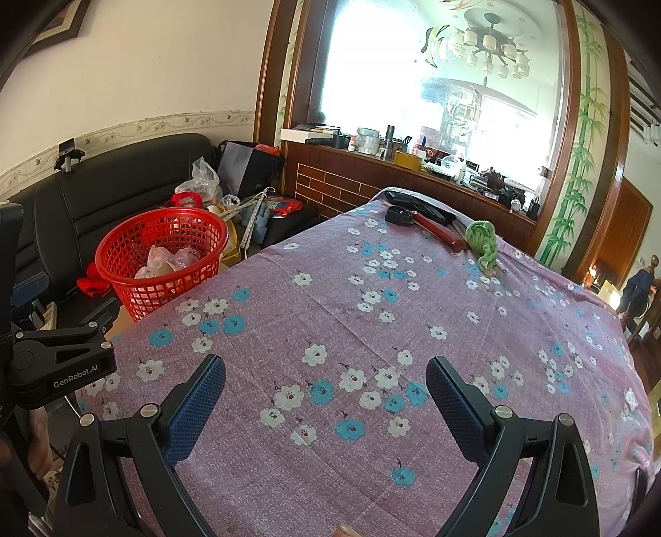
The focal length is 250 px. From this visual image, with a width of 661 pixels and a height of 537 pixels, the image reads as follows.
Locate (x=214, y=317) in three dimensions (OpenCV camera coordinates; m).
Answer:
(-0.117, 0.033, 0.246)

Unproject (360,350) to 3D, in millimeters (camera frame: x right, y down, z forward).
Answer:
(35, 66, 247)

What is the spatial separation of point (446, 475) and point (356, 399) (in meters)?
0.107

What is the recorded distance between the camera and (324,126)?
42.90 inches

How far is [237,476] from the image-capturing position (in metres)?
0.132

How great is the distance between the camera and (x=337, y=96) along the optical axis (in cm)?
107.0

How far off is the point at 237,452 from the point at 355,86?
4.667 feet

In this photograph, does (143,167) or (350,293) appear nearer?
(350,293)

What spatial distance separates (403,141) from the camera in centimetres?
87.8

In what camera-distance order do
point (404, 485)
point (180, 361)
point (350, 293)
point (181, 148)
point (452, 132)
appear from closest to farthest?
1. point (404, 485)
2. point (180, 361)
3. point (350, 293)
4. point (452, 132)
5. point (181, 148)

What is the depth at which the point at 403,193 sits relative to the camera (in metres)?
0.645

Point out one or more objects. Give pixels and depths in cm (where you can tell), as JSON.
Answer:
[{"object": "green cloth", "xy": [483, 240], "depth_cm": 47.7}, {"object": "purple flowered tablecloth", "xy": [372, 331], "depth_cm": 27.2}, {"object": "cluttered window ledge", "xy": [413, 161]}]

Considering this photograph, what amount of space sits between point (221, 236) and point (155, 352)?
18.8 centimetres

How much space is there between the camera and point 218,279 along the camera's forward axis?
11.82 inches

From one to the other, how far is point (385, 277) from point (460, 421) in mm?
296

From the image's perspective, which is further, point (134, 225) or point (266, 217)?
point (266, 217)

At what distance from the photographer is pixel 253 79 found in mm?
1173

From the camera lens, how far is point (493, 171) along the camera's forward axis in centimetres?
75.1
